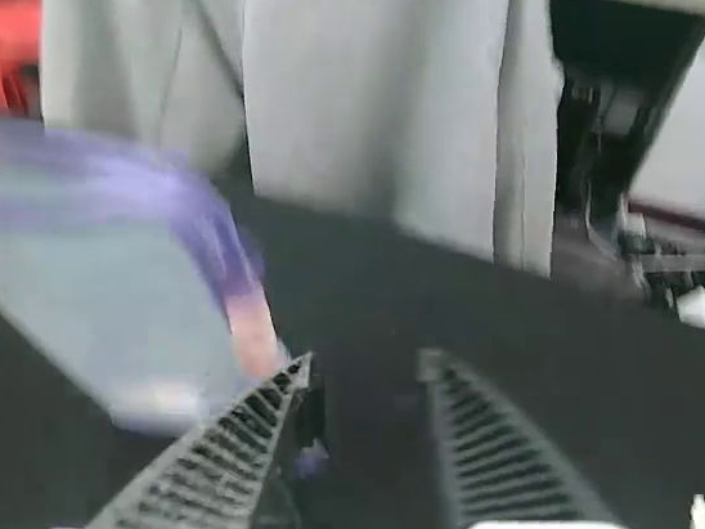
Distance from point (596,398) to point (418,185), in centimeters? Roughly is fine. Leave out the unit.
35
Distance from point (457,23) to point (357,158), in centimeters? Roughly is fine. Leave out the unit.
18
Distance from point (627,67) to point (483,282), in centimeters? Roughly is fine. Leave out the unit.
116
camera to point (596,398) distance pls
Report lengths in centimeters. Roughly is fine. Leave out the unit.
38
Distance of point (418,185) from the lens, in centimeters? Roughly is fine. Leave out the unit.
67
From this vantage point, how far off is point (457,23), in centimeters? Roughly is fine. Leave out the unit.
57
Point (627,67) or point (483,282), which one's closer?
point (483,282)
